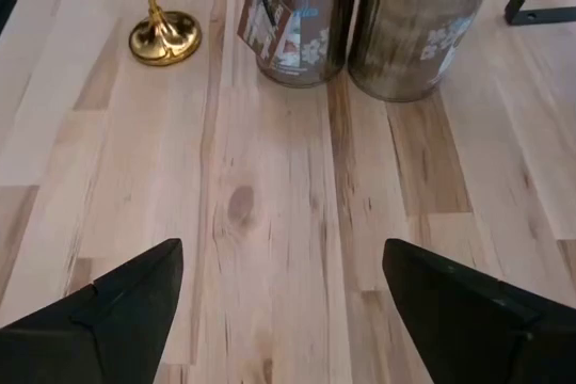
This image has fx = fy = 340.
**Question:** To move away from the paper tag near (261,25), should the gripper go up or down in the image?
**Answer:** down

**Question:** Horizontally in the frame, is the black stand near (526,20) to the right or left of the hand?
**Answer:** right

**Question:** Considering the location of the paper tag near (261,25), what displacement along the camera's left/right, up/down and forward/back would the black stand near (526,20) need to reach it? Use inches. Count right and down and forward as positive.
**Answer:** [-9.0, 1.4, -2.4]

